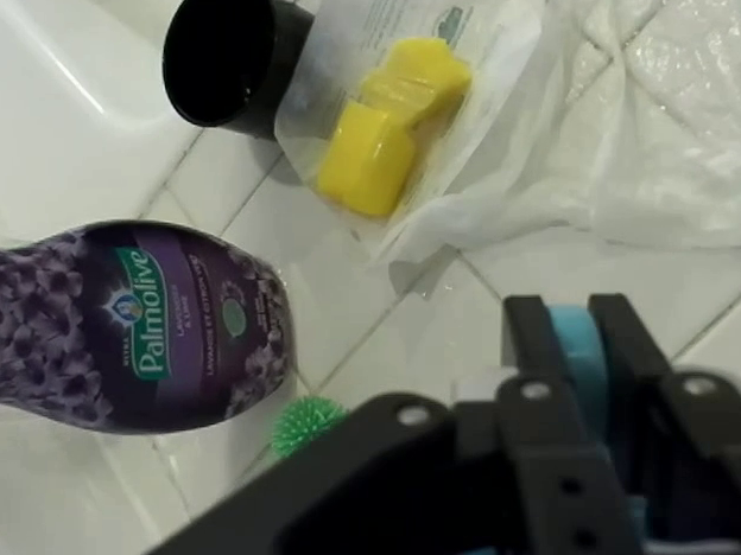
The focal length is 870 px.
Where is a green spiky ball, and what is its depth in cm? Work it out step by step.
Pixel: (297, 415)
Edges: (271, 442), (331, 400)
Apparent span = √((331 - 271)² + (442 - 400)²) = 73 px
Actual span ≈ 3.4 cm
Distance from the camera = focal length · actual span / apparent span = 870 · 3.4 / 73 = 40.5 cm
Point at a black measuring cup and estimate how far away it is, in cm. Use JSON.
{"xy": [240, 30], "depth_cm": 44.4}
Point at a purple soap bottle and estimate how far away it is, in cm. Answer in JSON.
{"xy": [107, 326], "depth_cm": 36.5}
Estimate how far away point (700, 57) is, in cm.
36.3
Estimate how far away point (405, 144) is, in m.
0.418
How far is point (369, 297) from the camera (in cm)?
44.2
